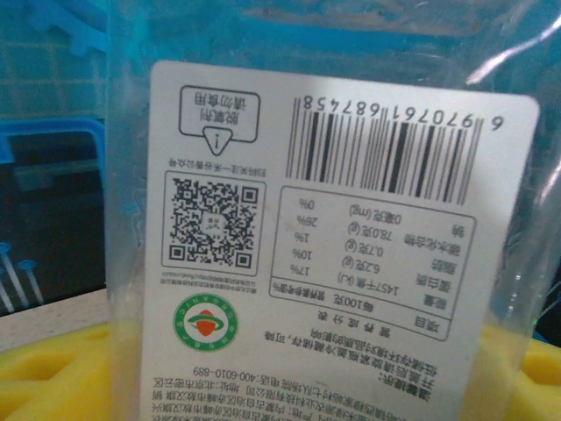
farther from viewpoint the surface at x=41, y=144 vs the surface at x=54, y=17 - The surface at x=41, y=144.
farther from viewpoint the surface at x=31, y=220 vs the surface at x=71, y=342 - The surface at x=31, y=220.
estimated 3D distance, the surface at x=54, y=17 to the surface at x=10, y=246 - 289 millimeters.
